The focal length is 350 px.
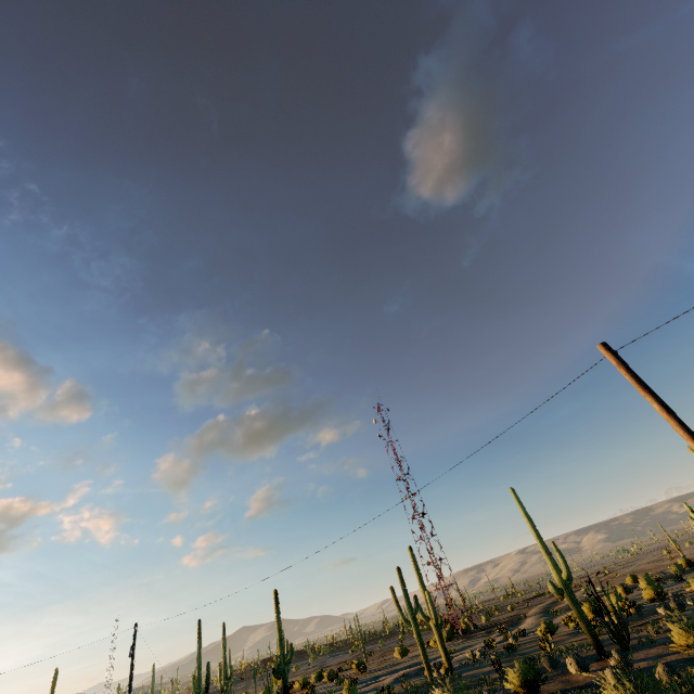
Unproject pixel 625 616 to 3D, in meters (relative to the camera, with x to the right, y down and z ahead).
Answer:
(27.48, 26.62, 34.28)

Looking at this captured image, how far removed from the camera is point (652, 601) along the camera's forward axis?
40469 millimetres

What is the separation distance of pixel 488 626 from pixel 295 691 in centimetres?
4018

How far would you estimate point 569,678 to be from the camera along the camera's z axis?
1938 cm

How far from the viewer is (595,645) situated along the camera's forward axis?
21.9 m

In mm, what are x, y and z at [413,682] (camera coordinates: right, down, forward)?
(5549, 27928, 28875)

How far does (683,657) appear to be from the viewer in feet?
56.1

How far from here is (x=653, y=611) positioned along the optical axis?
33.2 metres

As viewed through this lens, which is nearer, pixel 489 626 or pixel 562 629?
pixel 562 629

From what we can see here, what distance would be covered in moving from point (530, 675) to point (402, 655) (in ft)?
182

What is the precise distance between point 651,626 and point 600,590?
71.0 meters

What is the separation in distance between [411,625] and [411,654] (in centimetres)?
4836

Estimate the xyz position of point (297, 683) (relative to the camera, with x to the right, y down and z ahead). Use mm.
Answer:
(-8496, 57976, 59750)

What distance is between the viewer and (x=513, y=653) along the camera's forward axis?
31.8 meters

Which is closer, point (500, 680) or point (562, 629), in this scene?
point (500, 680)

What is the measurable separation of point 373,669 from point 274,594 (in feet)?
128

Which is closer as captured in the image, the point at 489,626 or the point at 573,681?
the point at 573,681

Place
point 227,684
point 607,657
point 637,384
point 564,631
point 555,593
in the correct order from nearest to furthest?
point 637,384 → point 607,657 → point 555,593 → point 564,631 → point 227,684

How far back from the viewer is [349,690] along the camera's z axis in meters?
28.6

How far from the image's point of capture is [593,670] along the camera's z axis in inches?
768

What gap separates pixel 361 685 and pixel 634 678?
34527 mm

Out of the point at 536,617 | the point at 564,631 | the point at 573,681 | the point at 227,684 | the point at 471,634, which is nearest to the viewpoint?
the point at 573,681

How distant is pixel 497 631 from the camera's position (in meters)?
60.9
